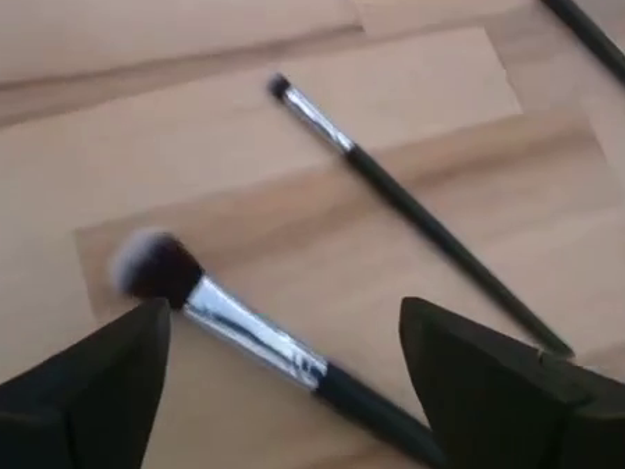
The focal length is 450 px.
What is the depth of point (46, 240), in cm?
15.1
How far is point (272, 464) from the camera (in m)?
0.144
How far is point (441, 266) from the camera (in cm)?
16.6
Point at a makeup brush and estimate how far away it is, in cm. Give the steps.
Location: (155, 267)
Endpoints: (121, 248), (403, 409)
Span in the image = sqrt((403 - 121)^2 + (409 - 248)^2) = 325 px
Real span ≈ 10.9 cm
Distance = focal length * real span / span in the image = 450 * 10.9 / 325 = 15.1 cm
